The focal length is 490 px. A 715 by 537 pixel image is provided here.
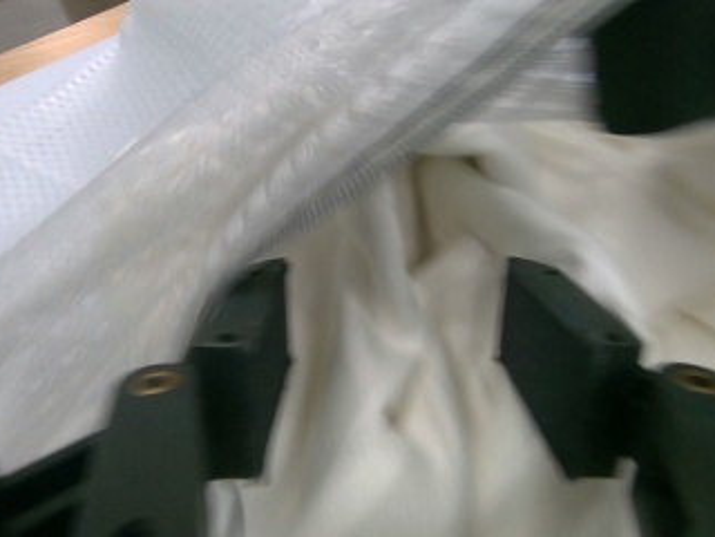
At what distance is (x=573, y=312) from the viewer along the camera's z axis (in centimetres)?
7.9

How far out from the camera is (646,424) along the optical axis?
6.5 cm

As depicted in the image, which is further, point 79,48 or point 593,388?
point 79,48

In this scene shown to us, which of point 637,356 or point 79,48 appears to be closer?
point 637,356

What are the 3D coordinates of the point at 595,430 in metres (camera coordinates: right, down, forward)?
(0.034, 0.024, 0.071)

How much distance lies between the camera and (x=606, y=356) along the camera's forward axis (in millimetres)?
69

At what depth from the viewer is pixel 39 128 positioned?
10.27 inches

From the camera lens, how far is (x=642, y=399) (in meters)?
0.07

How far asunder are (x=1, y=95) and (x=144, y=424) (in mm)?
327

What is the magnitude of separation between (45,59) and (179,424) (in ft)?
1.26

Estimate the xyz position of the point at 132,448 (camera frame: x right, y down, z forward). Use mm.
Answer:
(-27, 22, 57)

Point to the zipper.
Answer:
(454, 110)

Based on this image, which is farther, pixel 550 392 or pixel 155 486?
pixel 550 392

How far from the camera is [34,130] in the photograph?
26.0cm

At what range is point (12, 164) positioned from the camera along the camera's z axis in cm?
24.5

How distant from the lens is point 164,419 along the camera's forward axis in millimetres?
61

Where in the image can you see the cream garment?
(398, 379)
